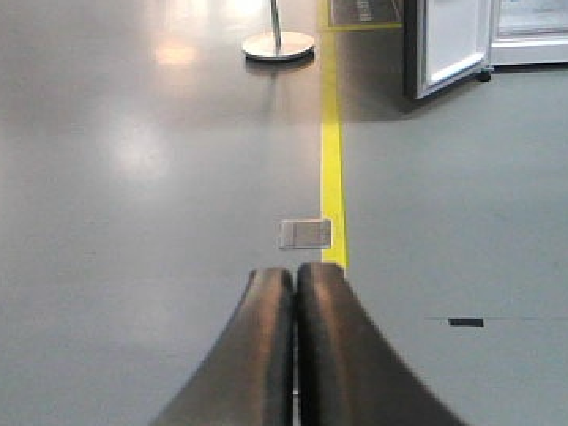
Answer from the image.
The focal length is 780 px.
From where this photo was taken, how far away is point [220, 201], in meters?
1.95 meters.

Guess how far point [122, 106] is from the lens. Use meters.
2.53 meters.

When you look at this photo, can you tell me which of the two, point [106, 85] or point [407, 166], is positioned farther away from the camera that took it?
Point [106, 85].

